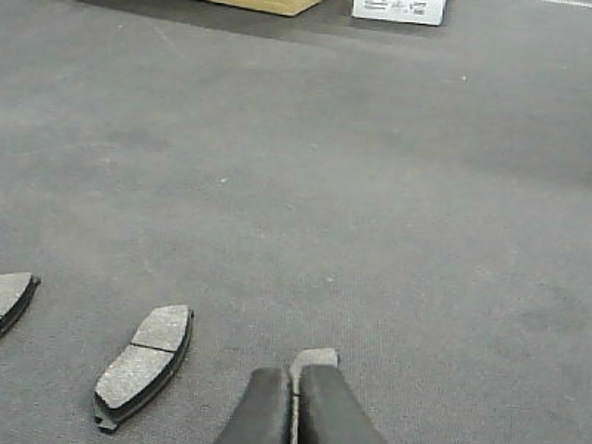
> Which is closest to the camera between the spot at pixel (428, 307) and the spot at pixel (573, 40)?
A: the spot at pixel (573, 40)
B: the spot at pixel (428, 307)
B
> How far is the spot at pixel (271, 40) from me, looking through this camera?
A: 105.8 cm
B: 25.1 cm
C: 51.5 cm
A
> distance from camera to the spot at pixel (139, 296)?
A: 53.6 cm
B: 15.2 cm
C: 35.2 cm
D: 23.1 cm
A
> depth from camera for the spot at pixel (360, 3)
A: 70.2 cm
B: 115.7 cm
B
